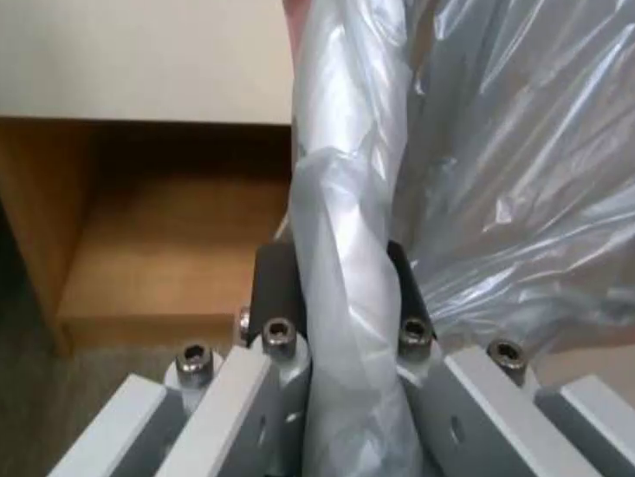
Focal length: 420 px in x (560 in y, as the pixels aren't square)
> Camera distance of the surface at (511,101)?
approximately 6.8 in
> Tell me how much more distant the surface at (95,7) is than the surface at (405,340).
approximately 7.3 in
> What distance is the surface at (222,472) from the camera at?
approximately 2.7 in
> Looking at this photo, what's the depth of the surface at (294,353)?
approximately 4.0 in
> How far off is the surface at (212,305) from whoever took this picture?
approximately 20.5 in
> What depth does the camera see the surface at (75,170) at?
approximately 20.2 in
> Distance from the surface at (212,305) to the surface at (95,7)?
approximately 11.8 in
